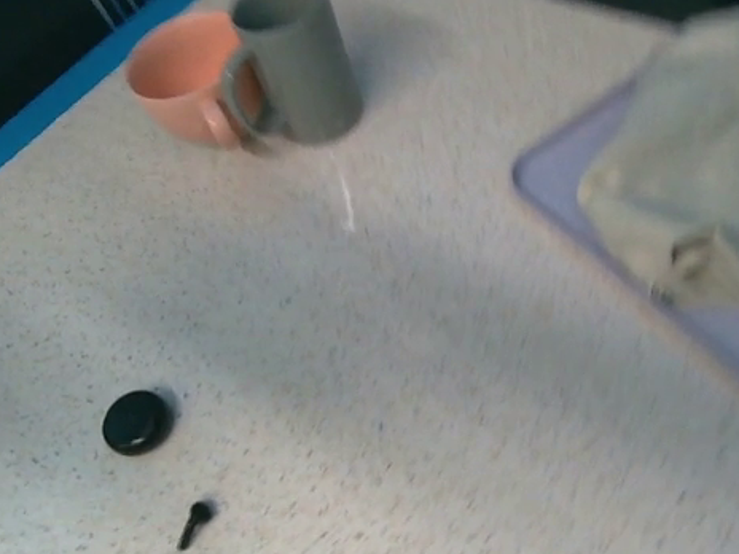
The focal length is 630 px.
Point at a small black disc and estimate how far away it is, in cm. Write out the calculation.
Location: (136, 422)
Edges: (113, 448), (163, 397)
Apparent size = sqrt((163 - 113)^2 + (448 - 397)^2) = 71 px
Real size ≈ 4.8 cm
Depth = focal length * real size / apparent size = 630 * 4.8 / 71 = 42.6 cm
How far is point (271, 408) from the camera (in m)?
0.448
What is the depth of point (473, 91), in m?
0.563
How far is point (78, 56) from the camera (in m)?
0.724
